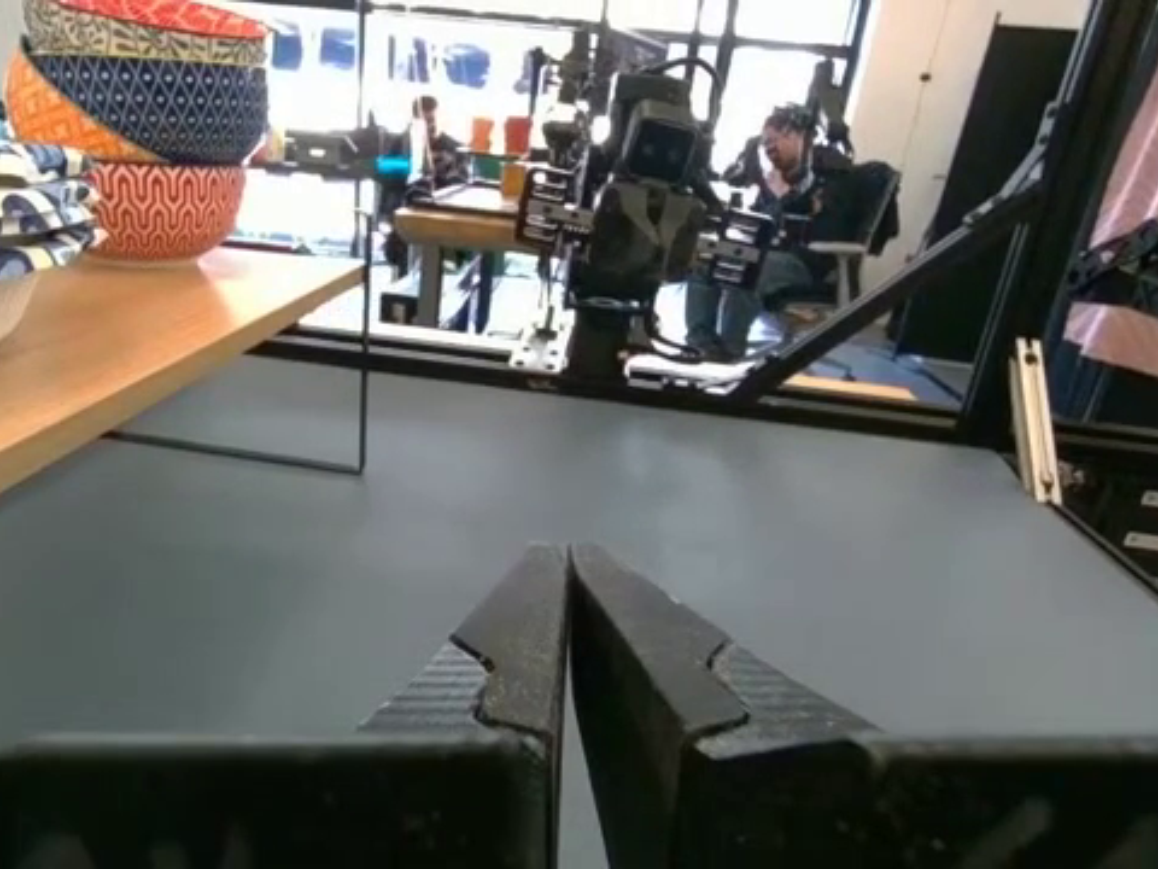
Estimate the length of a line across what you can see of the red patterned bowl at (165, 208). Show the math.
Real size ≈ 5.2 cm
Opposite edges: (167, 165), (167, 261)
Size in pixels = 261 - 165 = 96 px
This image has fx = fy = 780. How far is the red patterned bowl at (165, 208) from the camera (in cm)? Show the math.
Distance from the camera = focal length × real size / size in pixels = 780 × 5.2 / 96 = 42.2 cm
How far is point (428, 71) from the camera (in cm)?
329.6
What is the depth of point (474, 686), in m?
0.065
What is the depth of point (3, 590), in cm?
39.9
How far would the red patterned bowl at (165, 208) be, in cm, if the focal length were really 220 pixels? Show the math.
Distance from the camera = focal length × real size / size in pixels = 220 × 5.2 / 96 = 11.9 cm
